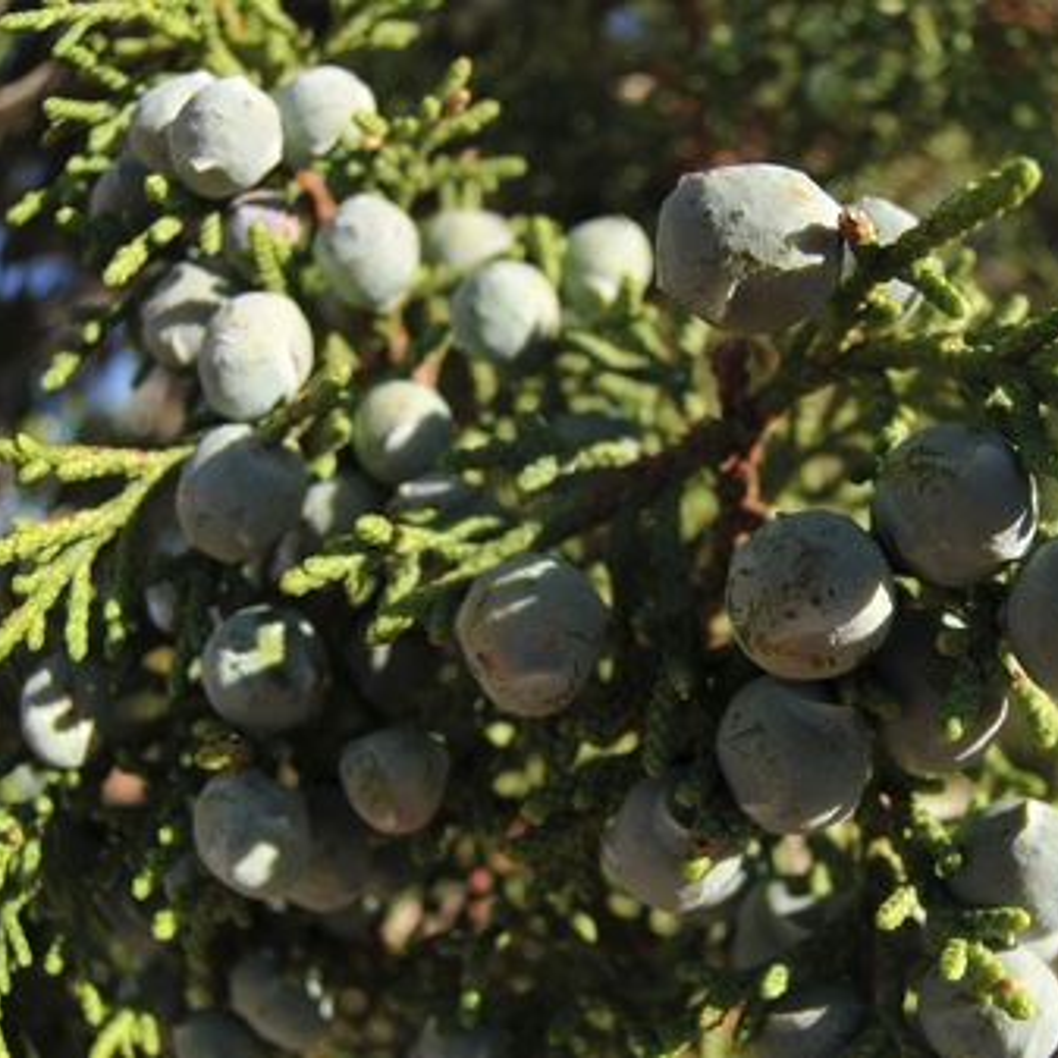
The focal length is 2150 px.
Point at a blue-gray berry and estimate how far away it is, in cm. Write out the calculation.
Position in the image: (748, 246)
Edge pixels: (657, 240), (842, 252)
Size in the image = √((842 - 657)² + (252 - 240)²) = 185 px
Actual size ≈ 1.0 cm
Depth = focal length · actual size / size in the image = 2150 · 1.0 / 185 = 11.6 cm
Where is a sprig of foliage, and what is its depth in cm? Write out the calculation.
Position in the image: (67, 538)
Edge pixels: (1, 660), (108, 450)
Size in the image = √((108 - 1)² + (660 - 450)²) = 236 px
Actual size ≈ 1.5 cm
Depth = focal length · actual size / size in the image = 2150 · 1.5 / 236 = 13.7 cm
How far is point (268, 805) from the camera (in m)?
0.137
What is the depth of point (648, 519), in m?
0.149
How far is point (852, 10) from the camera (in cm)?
17.9
